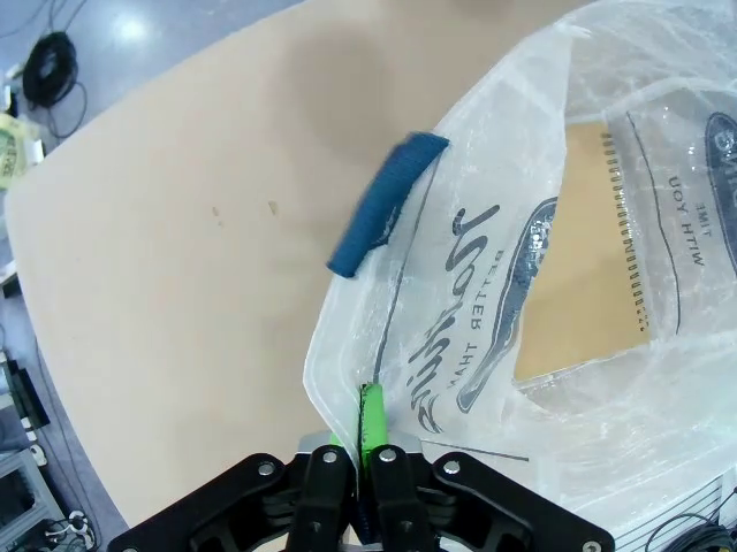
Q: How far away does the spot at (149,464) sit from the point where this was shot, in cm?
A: 40.3cm
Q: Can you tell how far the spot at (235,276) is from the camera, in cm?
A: 37.5cm
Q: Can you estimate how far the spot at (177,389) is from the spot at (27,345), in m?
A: 1.485m
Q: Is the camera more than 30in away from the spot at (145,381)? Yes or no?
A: No
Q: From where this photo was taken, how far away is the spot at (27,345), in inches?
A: 51.3in
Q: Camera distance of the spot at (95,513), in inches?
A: 54.3in
